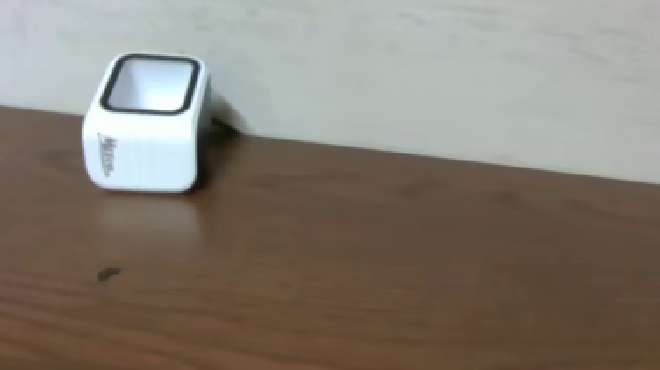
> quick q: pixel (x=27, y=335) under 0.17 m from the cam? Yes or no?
no
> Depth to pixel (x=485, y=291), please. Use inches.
In camera coordinates, pixel (x=485, y=291) has a depth of 15.6 in.
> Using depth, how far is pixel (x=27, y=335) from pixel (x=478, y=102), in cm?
Taking depth into account, pixel (x=27, y=335) and pixel (x=478, y=102) are 43.5 cm apart.
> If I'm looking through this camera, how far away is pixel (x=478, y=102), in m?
Pixel (x=478, y=102) has a depth from the camera of 0.579 m.
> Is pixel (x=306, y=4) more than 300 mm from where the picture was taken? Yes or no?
yes
